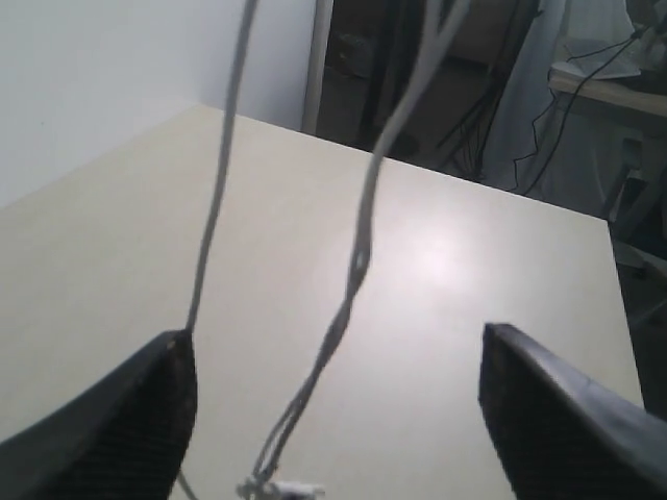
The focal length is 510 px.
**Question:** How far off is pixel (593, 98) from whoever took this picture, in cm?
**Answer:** 143.4 cm

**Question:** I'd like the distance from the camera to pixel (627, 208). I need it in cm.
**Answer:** 159.7 cm

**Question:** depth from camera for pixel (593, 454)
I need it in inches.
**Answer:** 2.9 in

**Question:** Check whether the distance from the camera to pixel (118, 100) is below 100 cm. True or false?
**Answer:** true

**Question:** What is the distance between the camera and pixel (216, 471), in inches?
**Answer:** 14.8 in

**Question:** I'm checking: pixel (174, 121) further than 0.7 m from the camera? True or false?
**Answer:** true

